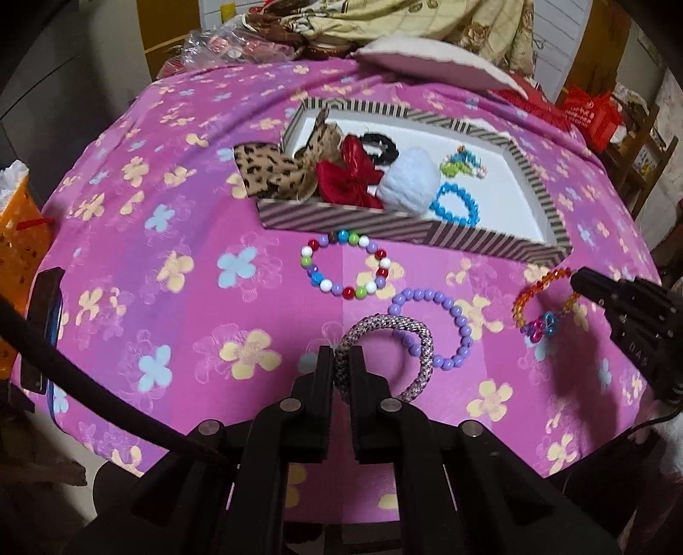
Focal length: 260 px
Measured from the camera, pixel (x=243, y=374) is 0.171 meters away.
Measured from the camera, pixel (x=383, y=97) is 0.394 meters away.
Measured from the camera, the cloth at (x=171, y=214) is 0.236 meters away.
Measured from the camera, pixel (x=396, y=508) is 0.132 meters away.
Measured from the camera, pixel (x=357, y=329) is 0.138 meters away.
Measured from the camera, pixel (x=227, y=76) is 0.467 meters away.
